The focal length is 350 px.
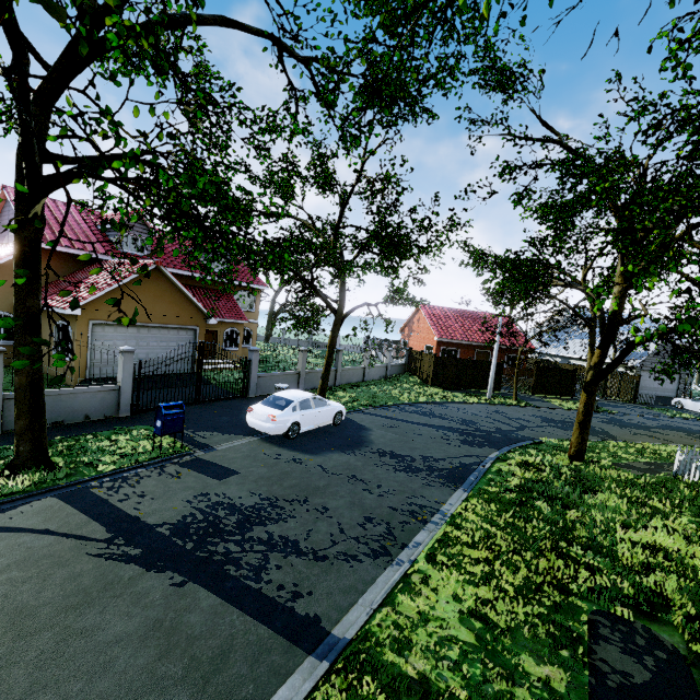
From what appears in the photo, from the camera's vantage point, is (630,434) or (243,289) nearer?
(630,434)

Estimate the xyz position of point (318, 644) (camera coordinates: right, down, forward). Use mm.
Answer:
(-429, 4053, 4812)

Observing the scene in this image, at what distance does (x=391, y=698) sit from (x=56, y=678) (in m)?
3.86

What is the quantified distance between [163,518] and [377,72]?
15.1 m

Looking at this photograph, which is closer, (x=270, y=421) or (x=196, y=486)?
(x=196, y=486)

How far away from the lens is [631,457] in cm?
1480

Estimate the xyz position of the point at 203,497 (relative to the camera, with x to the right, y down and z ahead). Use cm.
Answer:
(-339, 342, 812)

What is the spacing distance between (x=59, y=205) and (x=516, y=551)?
28767mm

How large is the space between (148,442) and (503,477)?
11269 mm

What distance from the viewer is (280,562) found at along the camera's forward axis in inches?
247

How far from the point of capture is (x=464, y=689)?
4.33 meters

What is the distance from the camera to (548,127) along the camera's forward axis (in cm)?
1241

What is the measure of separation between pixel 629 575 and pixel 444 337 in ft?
87.4

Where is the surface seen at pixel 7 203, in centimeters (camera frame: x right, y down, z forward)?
(-2018, -859, 2059)

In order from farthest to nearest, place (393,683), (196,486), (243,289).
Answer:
(243,289) > (196,486) > (393,683)

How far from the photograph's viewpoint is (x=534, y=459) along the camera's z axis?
42.6ft

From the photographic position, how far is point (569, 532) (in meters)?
8.09

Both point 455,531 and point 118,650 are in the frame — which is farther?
point 455,531

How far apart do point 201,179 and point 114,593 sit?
617cm

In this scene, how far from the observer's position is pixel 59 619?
4703 millimetres

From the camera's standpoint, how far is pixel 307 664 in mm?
4520

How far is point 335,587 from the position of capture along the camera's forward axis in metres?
5.85

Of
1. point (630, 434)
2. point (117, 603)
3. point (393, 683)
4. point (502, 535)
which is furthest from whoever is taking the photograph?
point (630, 434)
